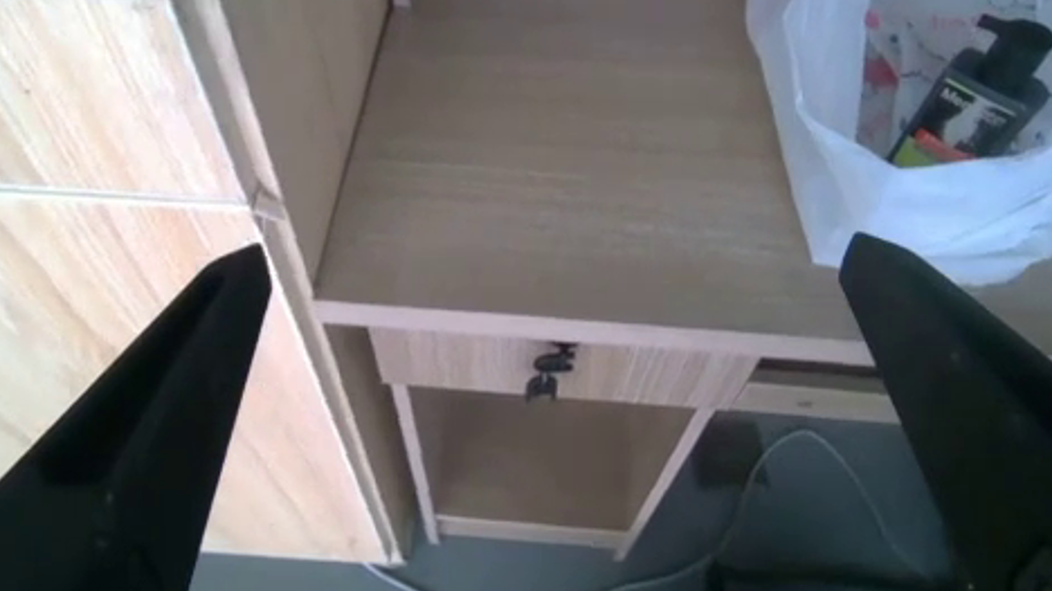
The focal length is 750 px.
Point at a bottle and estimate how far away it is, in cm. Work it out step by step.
Location: (985, 99)
Opposite edges: (942, 77), (1020, 129)
Apparent size = √((1020 - 942)² + (129 - 77)²) = 94 px
Real size ≈ 5.8 cm
Distance from the camera = focal length · real size / apparent size = 750 · 5.8 / 94 = 46.3 cm
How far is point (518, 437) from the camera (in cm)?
105.1
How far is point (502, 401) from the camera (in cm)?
107.7
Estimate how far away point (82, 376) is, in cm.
57.8
